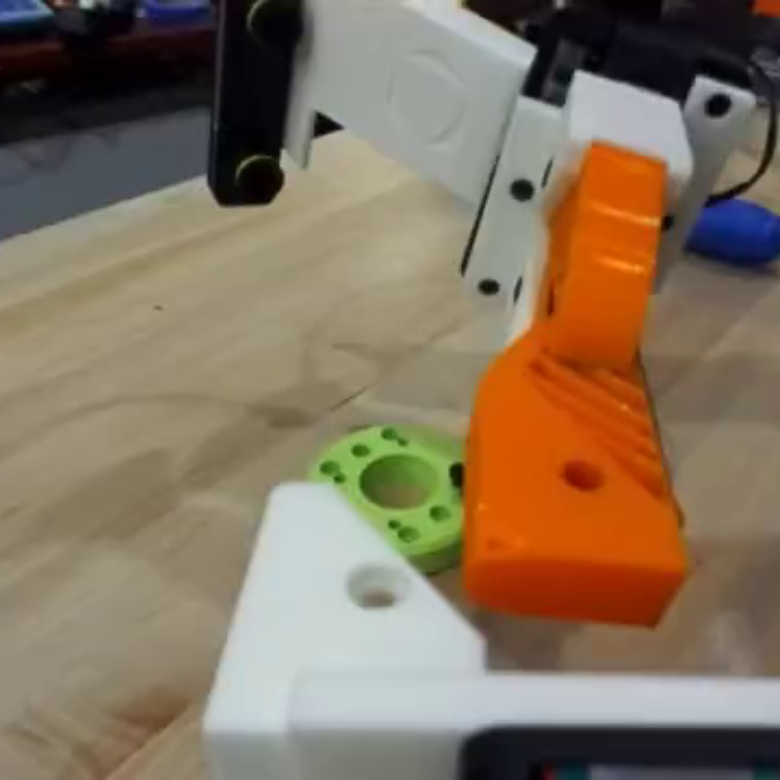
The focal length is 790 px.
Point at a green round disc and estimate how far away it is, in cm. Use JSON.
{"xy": [388, 464], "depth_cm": 39.5}
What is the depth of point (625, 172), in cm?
18.7
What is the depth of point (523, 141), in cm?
25.2
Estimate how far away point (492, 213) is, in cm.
27.0
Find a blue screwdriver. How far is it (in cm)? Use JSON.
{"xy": [739, 235], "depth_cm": 59.5}
